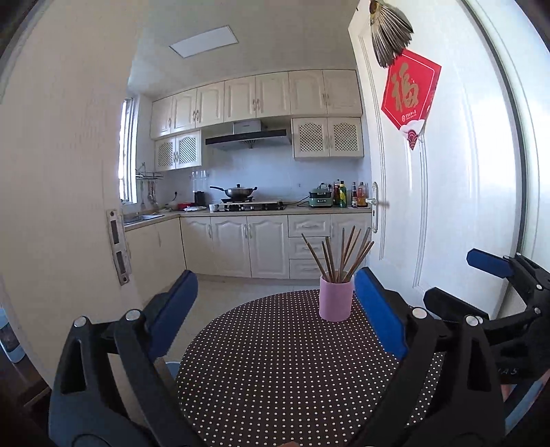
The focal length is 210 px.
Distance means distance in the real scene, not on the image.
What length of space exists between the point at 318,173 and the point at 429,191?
1859mm

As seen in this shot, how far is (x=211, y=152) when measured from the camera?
2.52m

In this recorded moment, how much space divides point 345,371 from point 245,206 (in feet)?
6.50

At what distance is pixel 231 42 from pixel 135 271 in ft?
6.88

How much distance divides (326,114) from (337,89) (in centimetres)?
31.6

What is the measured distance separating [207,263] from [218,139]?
132.5cm

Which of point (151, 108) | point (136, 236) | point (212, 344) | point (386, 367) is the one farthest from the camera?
point (151, 108)

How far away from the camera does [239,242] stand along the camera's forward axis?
2083 mm

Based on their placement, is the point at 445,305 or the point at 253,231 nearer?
the point at 445,305

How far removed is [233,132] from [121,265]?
2129 millimetres

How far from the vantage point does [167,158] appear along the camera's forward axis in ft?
7.82

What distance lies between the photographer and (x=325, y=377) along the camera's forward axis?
0.28 metres

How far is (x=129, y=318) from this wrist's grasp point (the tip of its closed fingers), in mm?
90

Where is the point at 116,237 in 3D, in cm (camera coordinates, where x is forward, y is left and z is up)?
(30.3, 28.8, -4.4)

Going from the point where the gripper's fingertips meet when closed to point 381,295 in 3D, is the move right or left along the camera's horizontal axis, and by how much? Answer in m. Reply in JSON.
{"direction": "right", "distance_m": 0.051}

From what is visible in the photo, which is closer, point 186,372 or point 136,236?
point 186,372

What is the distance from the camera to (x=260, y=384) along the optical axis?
268mm

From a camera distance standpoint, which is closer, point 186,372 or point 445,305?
point 445,305

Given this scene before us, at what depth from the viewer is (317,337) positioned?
39.1 cm

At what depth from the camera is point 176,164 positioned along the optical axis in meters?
2.37

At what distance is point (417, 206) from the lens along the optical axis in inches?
23.60

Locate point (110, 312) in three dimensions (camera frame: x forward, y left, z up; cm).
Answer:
(25.4, 28.6, -17.3)

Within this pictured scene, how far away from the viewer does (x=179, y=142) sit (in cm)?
231.9

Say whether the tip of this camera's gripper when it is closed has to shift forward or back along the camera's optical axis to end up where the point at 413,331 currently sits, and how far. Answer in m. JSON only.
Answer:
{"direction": "back", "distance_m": 0.067}

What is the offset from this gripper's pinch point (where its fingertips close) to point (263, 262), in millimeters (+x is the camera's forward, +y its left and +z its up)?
(1949, 128, -462)

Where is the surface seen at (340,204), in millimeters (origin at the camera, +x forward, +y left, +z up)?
(2053, -643, 80)

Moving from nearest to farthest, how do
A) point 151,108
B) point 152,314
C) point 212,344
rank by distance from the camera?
point 152,314 < point 212,344 < point 151,108
